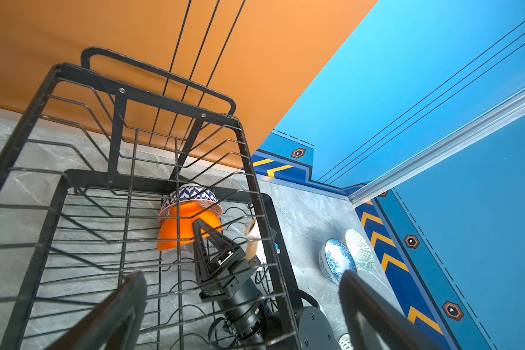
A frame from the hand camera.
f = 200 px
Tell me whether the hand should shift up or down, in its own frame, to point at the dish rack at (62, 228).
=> For pointing at the dish rack at (62, 228), the required vertical shift in the gripper frame is down.
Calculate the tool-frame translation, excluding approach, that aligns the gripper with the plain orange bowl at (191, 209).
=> You'd move 3.4 inches to the left and 4.6 inches down.
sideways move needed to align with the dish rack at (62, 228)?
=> Looks like 11.3 inches to the left.
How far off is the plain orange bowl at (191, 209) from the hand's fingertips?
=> Estimated at 10.0 inches.
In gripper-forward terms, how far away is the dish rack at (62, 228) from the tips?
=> Close to 7.3 inches.
